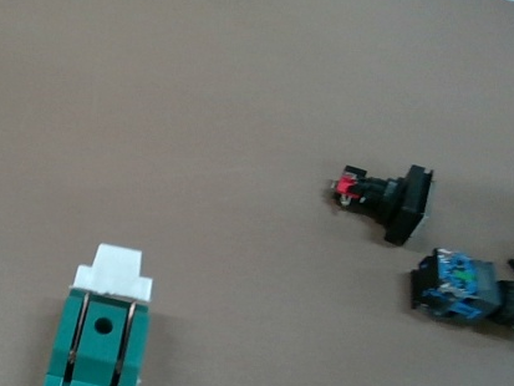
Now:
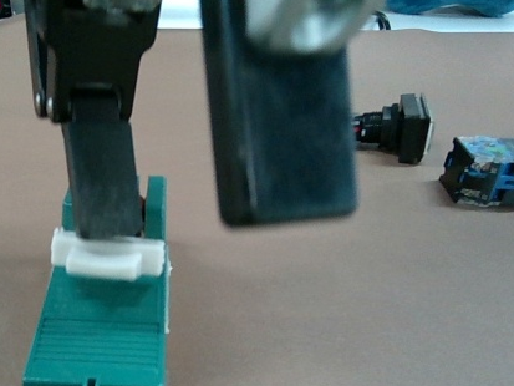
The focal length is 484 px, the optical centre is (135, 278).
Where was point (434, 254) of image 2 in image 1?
[370, 376]
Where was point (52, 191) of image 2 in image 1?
[49, 231]
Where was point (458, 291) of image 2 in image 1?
out of view
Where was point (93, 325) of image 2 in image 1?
out of view
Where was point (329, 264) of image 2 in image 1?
[278, 376]
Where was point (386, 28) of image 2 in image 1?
out of view
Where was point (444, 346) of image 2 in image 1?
out of view
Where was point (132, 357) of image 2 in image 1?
out of view
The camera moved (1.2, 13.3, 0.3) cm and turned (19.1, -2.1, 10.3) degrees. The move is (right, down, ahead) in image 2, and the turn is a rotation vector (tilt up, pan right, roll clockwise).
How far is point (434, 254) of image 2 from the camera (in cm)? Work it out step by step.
Match in image 1: (370, 376)
Lens distortion: small
Without the rotation = (370, 376) rotated by (-19.1, 2.1, -10.3) degrees = (454, 512)
Shift in y = 512 − 254 = 258 px
Pixels from centre = 512 − 278 = 234 px
Depth = (focal length × move down − pixels from centre × move ahead) / shift = (484 × 13.3 − 234 × 0.3) / 258 = (6437.2 − 70.2) / 258 = 6367 / 258 = 24.7 cm
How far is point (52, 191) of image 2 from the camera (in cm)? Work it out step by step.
Match in image 1: (49, 231)
Lens distortion: small
Without the rotation = (49, 231) rotated by (-19.1, 2.1, -10.3) degrees = (73, 409)
Shift in y = 409 − 191 = 218 px
Pixels from centre = 409 − 278 = 131 px
Depth = (focal length × move down − pixels from centre × move ahead) / shift = (484 × 13.3 − 131 × 0.3) / 218 = (6437.2 − 39.3) / 218 = 6397.9 / 218 = 29.3 cm
